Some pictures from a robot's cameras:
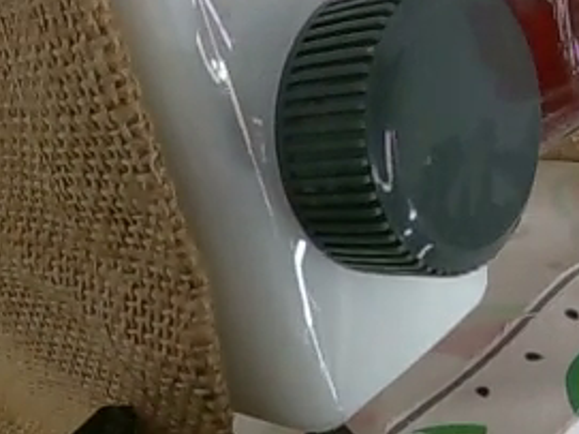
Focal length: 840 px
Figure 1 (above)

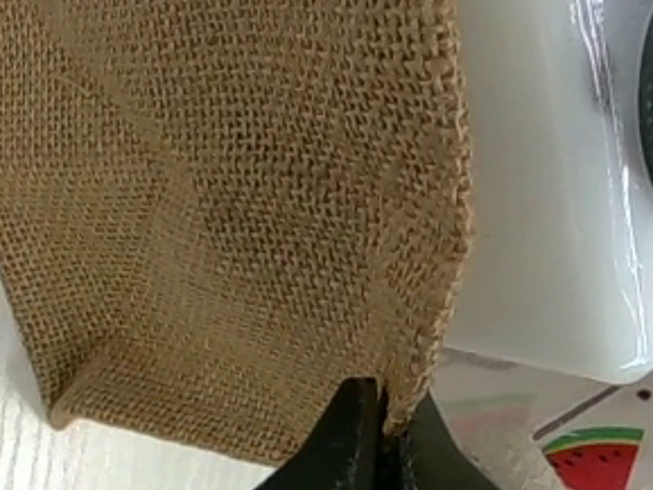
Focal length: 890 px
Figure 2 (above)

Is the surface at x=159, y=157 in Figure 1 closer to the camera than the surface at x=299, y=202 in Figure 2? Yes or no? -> Yes
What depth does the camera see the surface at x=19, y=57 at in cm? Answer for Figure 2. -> About 18.5 cm
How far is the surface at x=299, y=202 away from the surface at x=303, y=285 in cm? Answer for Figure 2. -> About 1.4 cm
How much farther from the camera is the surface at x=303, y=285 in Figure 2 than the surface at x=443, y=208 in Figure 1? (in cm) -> 4.0 cm
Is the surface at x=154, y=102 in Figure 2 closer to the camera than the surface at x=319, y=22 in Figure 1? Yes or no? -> No
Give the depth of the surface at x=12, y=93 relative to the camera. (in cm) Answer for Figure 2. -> About 19.2 cm
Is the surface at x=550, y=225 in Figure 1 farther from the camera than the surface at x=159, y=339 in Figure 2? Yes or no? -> Yes
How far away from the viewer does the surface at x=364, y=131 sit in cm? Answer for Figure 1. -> About 9.2 cm
